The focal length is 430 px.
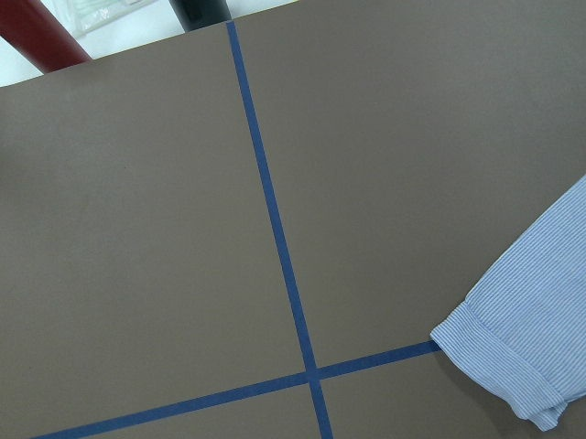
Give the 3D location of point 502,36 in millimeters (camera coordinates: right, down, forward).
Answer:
(220, -196, 448)

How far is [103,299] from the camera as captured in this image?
424 millimetres

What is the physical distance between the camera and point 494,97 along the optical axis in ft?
1.41

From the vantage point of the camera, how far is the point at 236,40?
0.49m

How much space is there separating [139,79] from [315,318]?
1.097 feet

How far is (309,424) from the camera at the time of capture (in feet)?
1.22

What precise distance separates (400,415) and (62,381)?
0.32m

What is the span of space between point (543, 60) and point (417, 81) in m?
0.13

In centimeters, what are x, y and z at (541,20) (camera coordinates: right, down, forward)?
(26.2, -21.3, 44.8)

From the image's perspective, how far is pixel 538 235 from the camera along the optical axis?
1.275ft

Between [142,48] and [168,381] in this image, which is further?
[142,48]

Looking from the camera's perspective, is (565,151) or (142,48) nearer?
(565,151)

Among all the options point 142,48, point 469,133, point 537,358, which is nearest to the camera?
point 537,358

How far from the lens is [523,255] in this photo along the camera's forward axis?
38.5cm

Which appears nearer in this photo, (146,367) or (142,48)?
(146,367)

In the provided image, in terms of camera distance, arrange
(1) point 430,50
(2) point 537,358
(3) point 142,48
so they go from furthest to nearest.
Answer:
(3) point 142,48, (1) point 430,50, (2) point 537,358

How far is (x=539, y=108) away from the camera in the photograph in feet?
1.39

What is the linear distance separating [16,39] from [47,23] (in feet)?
0.13

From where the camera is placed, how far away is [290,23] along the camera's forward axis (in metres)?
0.48

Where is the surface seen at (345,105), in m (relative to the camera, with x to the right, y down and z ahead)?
(0.055, -0.123, 0.449)

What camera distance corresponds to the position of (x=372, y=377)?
37.6 cm

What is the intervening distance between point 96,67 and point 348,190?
0.33 m

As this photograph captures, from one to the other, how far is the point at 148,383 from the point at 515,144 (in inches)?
16.49
